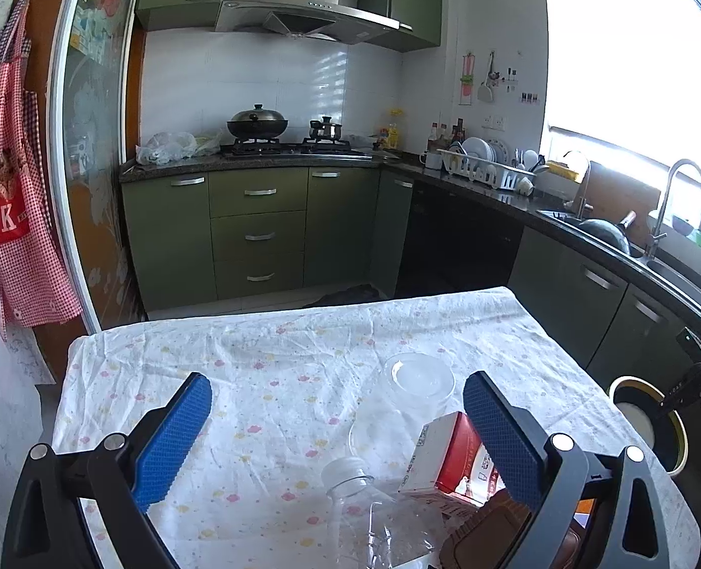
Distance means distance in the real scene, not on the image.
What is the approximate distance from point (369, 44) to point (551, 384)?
2.192 meters

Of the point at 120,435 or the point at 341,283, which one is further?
the point at 341,283

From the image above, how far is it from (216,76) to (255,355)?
1771 millimetres

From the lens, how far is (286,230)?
1460 mm

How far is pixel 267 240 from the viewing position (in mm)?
1435

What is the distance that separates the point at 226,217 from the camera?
1.294 metres

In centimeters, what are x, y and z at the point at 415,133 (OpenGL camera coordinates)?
(43.9, 99.6, -184.6)

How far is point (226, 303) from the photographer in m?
1.502

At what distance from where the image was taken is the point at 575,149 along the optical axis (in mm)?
1101

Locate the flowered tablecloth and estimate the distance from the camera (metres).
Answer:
(235, 353), 0.293 metres

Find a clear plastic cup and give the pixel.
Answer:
(411, 388)

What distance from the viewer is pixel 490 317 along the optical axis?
416 mm

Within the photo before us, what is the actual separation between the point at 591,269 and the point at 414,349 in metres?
0.701

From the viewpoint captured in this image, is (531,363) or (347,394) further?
(531,363)

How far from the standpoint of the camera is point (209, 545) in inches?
5.28

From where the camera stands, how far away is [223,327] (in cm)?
31.1

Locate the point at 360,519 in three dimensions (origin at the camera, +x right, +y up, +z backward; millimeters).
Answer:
(8, -142, -149)

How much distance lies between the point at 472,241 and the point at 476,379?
1096 millimetres

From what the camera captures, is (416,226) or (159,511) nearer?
(159,511)

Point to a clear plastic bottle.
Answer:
[376, 514]
